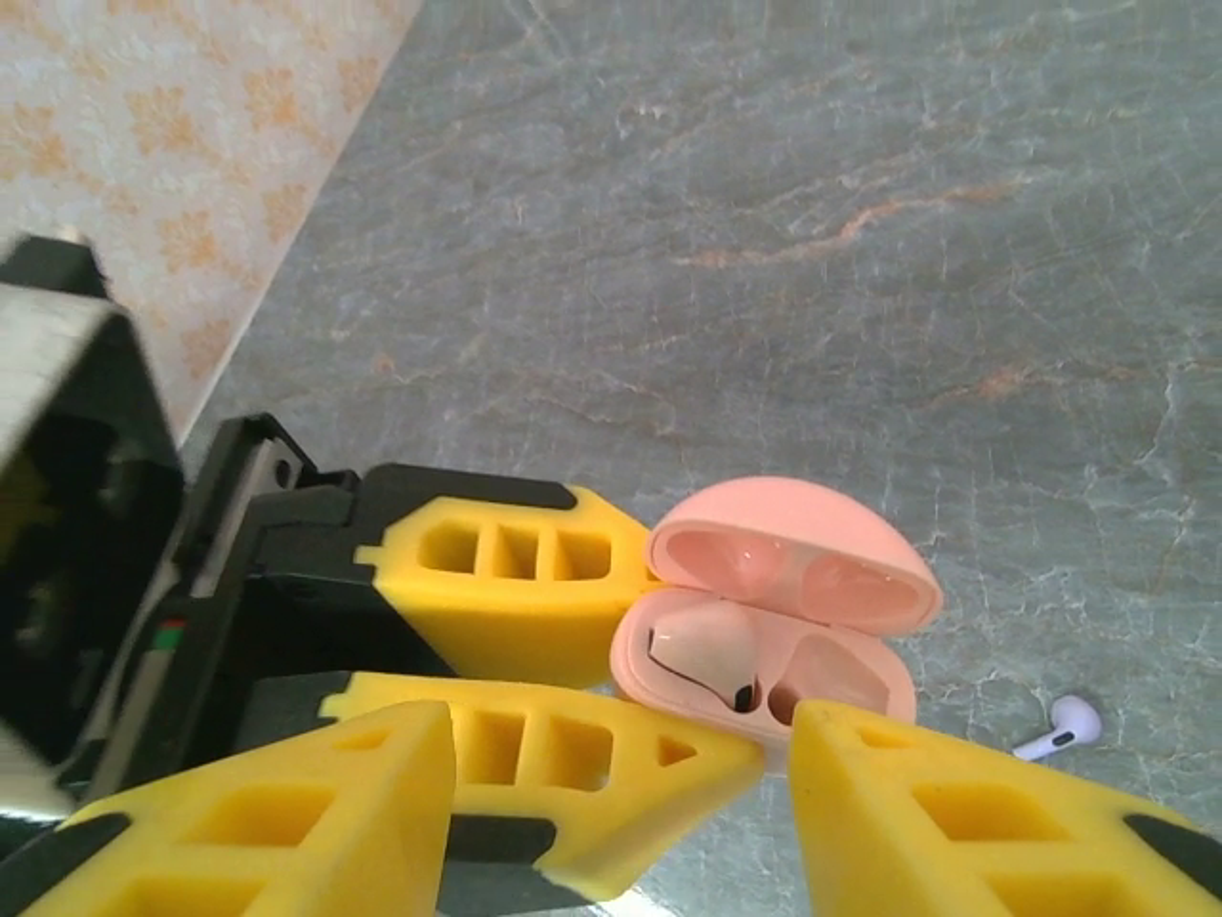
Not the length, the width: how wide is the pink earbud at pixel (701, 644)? Looks like 17 millimeters.
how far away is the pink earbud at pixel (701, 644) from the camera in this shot Estimated at 117 millimeters.
